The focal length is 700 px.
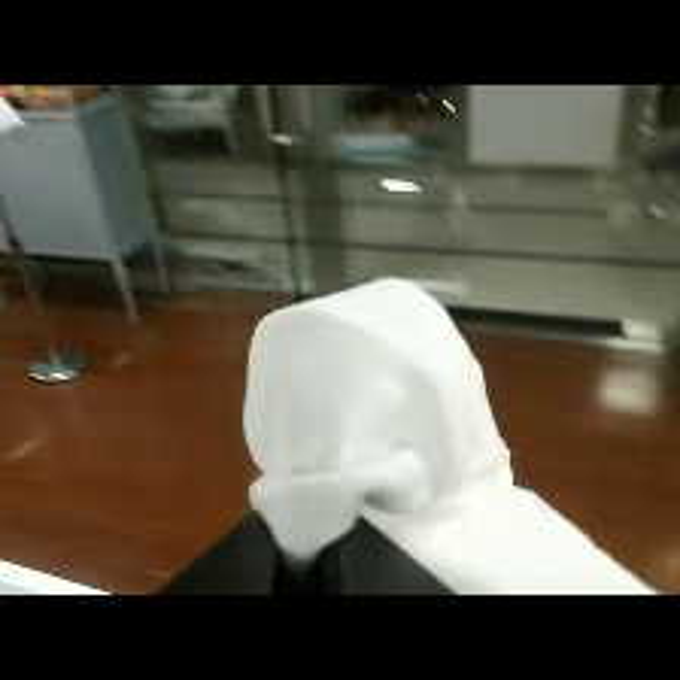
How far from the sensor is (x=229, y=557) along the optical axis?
148 millimetres

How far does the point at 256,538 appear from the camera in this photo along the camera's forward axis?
0.160 metres

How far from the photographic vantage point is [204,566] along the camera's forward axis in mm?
144
